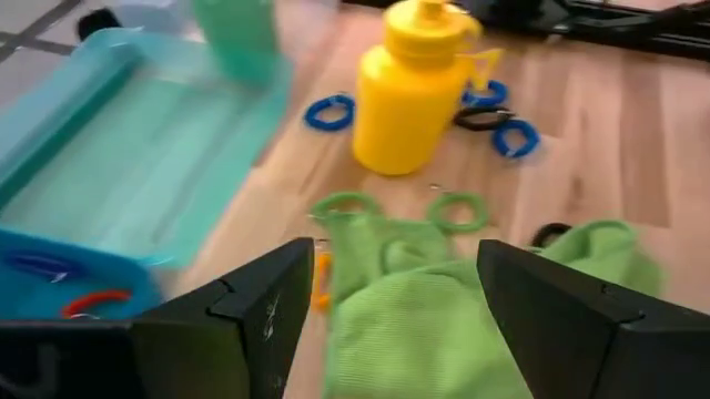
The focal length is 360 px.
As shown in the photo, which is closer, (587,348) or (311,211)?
(587,348)

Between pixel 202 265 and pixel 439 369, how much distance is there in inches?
9.30

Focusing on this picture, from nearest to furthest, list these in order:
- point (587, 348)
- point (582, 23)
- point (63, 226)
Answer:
point (587, 348)
point (63, 226)
point (582, 23)

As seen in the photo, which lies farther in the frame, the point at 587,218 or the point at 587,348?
the point at 587,218

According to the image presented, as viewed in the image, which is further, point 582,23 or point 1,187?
point 582,23

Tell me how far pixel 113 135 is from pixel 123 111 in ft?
0.127

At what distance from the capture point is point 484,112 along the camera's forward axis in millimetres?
453

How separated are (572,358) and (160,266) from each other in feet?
1.193

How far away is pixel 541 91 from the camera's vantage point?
0.486 meters

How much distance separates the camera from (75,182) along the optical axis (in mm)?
388

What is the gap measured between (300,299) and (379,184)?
0.313 m

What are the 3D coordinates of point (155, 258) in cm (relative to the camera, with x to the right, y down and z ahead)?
(-19.6, 5.4, 34.6)

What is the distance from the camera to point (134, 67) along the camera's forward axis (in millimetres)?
467

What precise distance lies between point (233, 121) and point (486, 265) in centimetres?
40.6

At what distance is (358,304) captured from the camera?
30.6cm

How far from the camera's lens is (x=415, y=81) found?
29.5 cm

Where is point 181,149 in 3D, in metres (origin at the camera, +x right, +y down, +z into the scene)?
(-0.205, -0.063, 0.416)

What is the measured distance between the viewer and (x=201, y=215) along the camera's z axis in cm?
37.4

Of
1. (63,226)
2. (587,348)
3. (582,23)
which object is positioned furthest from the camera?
(582,23)

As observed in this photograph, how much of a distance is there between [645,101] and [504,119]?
21.7 centimetres

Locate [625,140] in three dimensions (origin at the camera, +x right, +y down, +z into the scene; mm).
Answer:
(338, -80, 450)

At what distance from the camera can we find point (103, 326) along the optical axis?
1.51 inches

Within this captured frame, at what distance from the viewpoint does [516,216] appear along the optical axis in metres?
0.388
